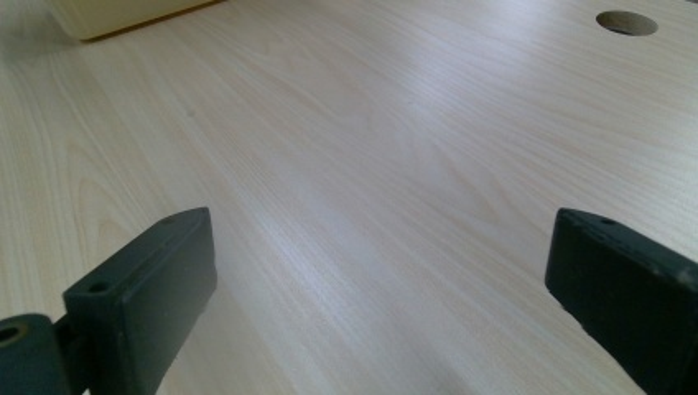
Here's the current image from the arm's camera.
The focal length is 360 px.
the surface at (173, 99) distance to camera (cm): 28
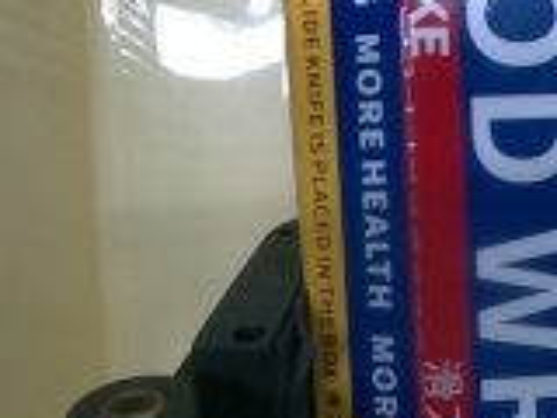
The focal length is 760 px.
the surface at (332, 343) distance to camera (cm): 8
